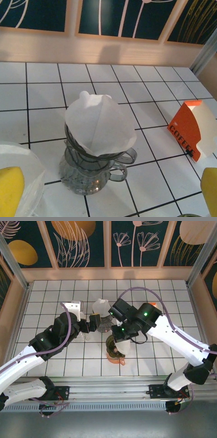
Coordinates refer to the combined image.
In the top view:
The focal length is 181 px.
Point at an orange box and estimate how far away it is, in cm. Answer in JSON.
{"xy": [186, 132], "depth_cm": 48.2}
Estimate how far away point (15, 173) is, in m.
0.09
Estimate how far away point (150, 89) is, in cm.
65.7
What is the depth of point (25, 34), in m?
0.52
